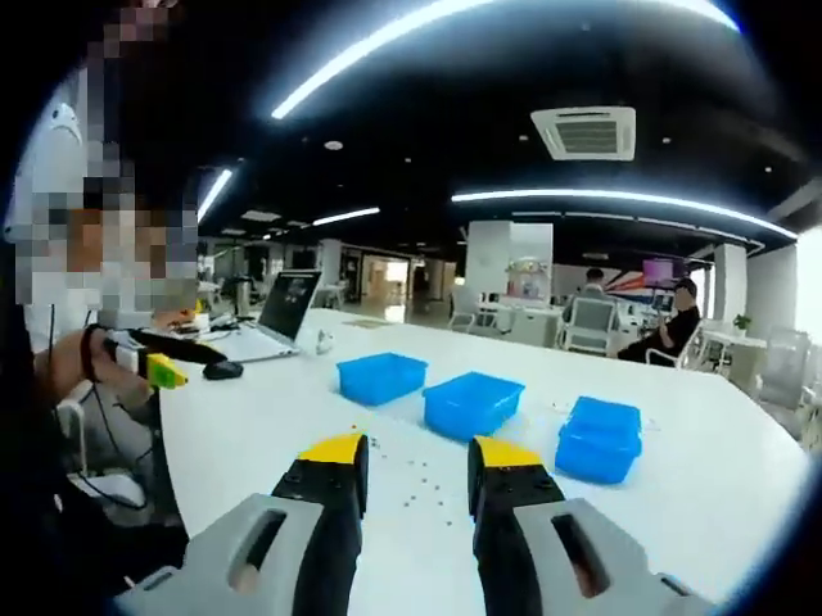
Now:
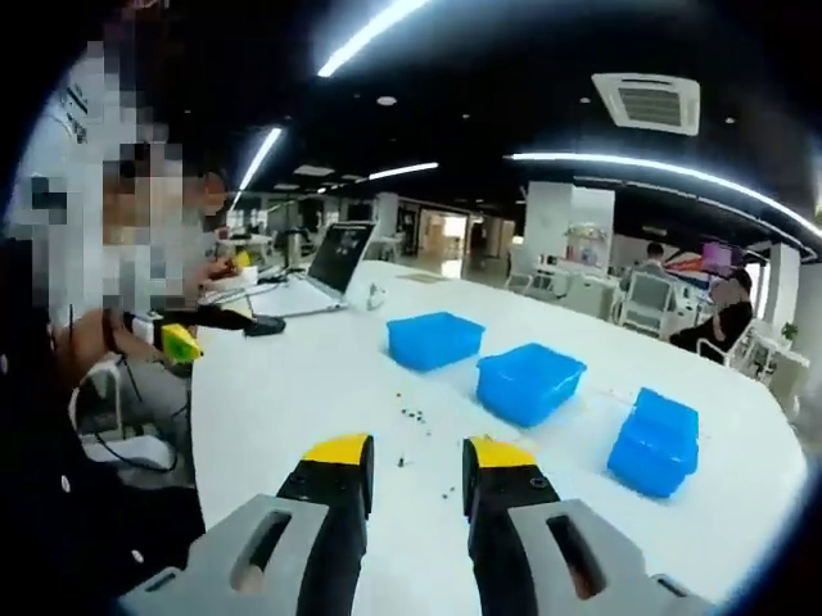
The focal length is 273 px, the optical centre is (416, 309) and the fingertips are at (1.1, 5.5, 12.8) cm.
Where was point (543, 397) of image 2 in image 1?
[486, 416]
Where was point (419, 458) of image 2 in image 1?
[379, 478]
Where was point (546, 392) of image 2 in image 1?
[488, 412]
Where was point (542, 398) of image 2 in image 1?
[485, 417]
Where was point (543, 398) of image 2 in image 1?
[487, 417]
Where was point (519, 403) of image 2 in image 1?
[464, 424]
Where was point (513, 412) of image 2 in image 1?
[459, 432]
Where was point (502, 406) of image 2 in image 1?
[449, 427]
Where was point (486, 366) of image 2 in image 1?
[430, 395]
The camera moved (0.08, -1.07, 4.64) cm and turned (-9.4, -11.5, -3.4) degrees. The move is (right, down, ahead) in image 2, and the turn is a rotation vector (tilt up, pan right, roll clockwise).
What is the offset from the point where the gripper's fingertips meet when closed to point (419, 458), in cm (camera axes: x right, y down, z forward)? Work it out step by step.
Match in image 1: (379, 478)
Lens distortion: too large to triangulate
Depth by eye ~ 25.6 cm
Right of the camera ~ 0.3 cm
Down from the camera ~ 15.7 cm
From the fingertips = (right, down, depth) - fingertips = (0.3, 15.7, 25.6) - (1.1, 5.5, 12.8) = (-0.8, 10.2, 12.8) cm
Between the fingers? no
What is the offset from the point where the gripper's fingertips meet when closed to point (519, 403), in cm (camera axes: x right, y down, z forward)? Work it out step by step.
Match in image 1: (464, 424)
Lens distortion: small
Corrected for the turn = (464, 424) rotated by (9.4, 11.5, 3.4) degrees = (513, 383)
Parallax in y = 383 - 403 = -20 px
Pixels from centre = 383 - 309 = 74 px
Depth = (focal length * move down - pixels from centre * move ahead) / parallax = (273 * (-1.07) - 74 * 4.64) / (-20) = (-292.11 - 343.36) / (-20) = -635.47 / (-20) = 31.8 cm
Right of the camera ~ 13.3 cm
Down from the camera ~ 12.1 cm
From the fingertips = (right, down, depth) - fingertips = (13.3, 12.1, 31.8) - (1.1, 5.5, 12.8) = (12.2, 6.6, 19.0) cm
Between the fingers? no
